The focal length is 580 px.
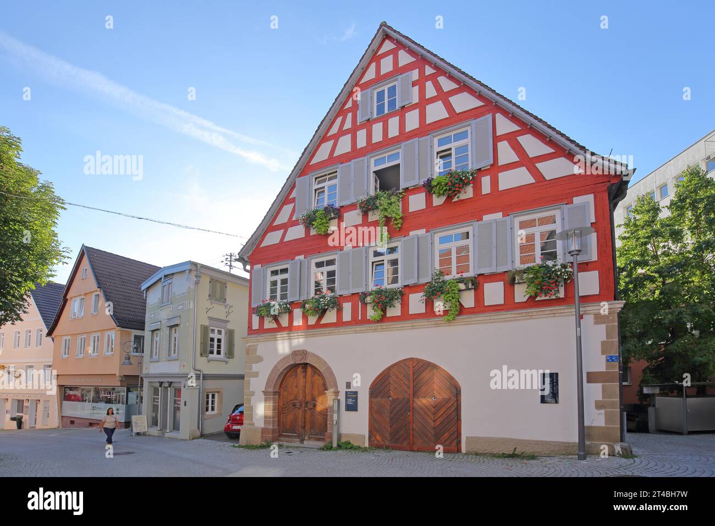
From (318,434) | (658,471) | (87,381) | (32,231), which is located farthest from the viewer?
(87,381)

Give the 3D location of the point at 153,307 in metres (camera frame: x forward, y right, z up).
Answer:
(27.55, -9.69, -2.13)

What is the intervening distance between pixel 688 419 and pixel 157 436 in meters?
19.9

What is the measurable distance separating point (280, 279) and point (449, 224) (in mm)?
6317

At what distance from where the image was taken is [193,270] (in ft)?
80.0

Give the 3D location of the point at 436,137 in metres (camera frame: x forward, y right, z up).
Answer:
(15.96, 2.18, 3.44)

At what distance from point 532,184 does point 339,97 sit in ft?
24.4

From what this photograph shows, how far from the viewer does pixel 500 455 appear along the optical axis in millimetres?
13039

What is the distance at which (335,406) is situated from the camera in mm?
16172

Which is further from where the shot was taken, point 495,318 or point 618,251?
point 618,251

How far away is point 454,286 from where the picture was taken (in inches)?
564

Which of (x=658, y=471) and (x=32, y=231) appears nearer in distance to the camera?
(x=658, y=471)

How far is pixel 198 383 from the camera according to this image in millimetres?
23734

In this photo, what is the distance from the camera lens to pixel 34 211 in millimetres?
24047

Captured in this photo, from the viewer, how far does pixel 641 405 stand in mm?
21016

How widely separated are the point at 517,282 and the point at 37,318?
36.2 m

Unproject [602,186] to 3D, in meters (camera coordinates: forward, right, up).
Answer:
(12.90, 5.44, 1.70)

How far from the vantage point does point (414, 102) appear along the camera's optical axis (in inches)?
655

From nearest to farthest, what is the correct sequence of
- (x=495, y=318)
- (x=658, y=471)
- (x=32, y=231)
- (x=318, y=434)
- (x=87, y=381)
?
(x=658, y=471)
(x=495, y=318)
(x=318, y=434)
(x=32, y=231)
(x=87, y=381)

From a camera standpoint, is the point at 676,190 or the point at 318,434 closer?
the point at 318,434

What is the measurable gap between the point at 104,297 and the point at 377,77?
2111 cm

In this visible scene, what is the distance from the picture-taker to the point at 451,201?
15.1 meters

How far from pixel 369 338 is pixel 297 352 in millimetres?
2679
